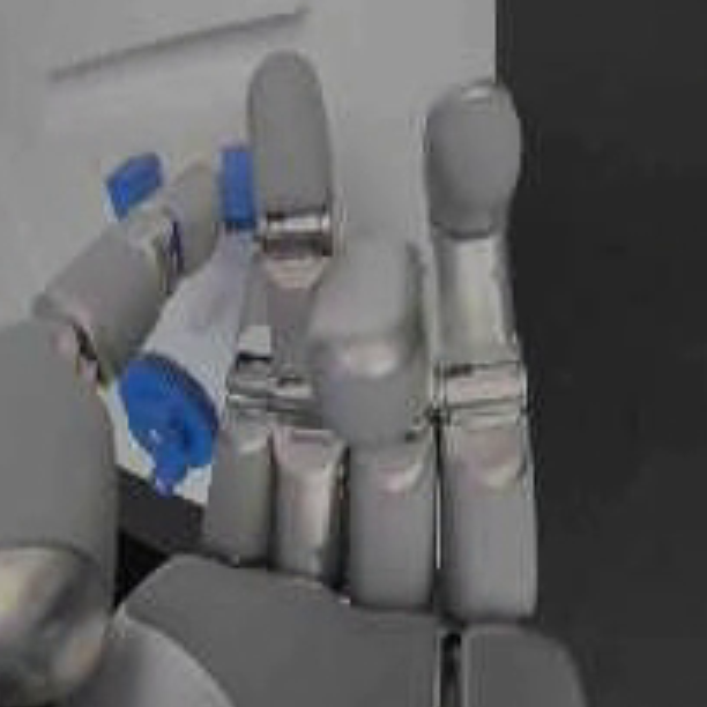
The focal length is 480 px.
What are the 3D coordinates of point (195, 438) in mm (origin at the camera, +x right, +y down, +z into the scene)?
(-74, 34, 216)

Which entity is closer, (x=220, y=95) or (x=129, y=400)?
(x=220, y=95)

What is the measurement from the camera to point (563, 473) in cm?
19.1

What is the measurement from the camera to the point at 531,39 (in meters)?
0.112

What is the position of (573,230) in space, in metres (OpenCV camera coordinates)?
(0.068, -0.027, 0.138)

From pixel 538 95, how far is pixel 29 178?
0.196 metres

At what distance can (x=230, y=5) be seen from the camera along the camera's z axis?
0.368 ft

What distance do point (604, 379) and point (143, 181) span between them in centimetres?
16.6

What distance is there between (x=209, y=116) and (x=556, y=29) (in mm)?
102

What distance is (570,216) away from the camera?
136 millimetres

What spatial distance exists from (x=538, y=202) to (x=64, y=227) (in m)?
0.183

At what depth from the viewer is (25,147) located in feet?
0.512

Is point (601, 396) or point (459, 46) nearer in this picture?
point (459, 46)

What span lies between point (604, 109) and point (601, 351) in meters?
0.066

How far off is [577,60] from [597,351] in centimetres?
7.7

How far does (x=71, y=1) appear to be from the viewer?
0.389 ft

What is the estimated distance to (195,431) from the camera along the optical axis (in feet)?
0.701

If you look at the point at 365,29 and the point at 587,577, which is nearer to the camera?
the point at 365,29

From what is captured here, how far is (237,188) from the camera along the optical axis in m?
0.127

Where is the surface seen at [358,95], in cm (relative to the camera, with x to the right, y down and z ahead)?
(0.4, -5.8, 12.8)

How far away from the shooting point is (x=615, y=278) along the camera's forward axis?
142 millimetres
